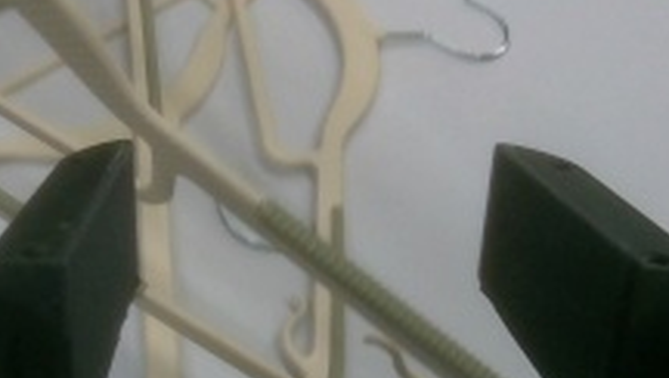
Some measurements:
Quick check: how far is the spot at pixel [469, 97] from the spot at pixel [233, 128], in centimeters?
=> 12.2cm
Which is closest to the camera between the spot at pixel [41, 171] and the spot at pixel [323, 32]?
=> the spot at pixel [41, 171]
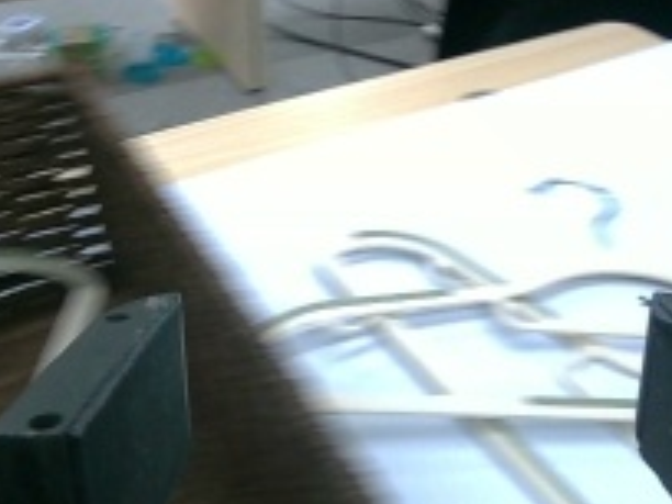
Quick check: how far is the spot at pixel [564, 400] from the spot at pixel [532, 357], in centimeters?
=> 3.2cm
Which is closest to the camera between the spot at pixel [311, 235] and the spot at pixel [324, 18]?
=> the spot at pixel [311, 235]
